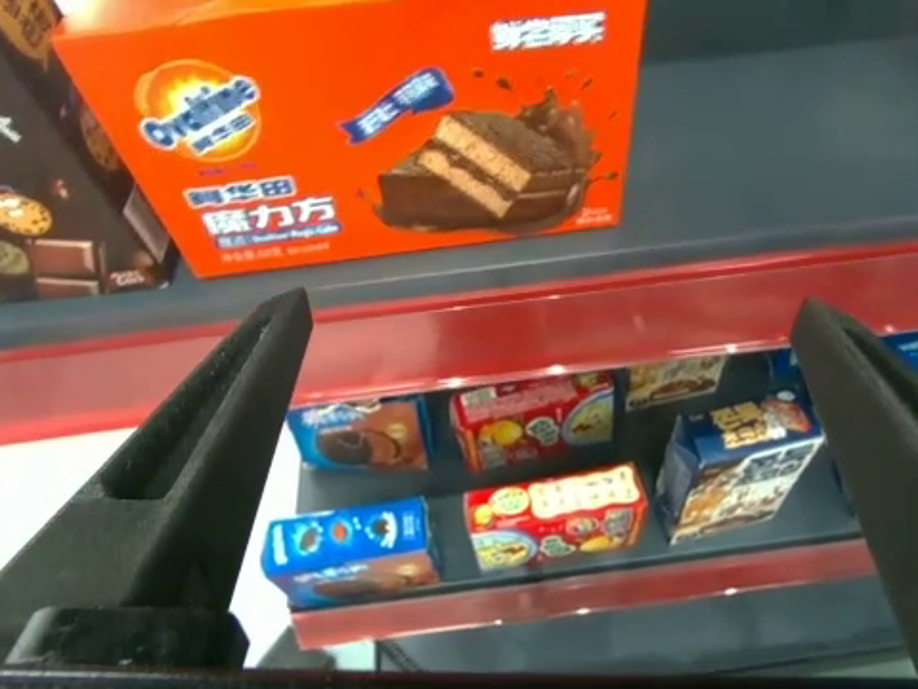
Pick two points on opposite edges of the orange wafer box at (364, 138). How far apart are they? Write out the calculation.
True size: about 16.7 cm
Endpoints: (111, 138), (630, 138)
Size in the image = 630 - 111 = 519 px
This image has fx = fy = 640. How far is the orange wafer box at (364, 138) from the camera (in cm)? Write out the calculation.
Distance from the camera = focal length * true size / size in the image = 640 * 16.7 / 519 = 20.6 cm
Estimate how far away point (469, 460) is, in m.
0.605
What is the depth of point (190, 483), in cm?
8.3
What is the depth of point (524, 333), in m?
0.247
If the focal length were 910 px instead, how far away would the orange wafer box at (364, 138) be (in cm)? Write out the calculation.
Distance from the camera = focal length * true size / size in the image = 910 * 16.7 / 519 = 29.3 cm
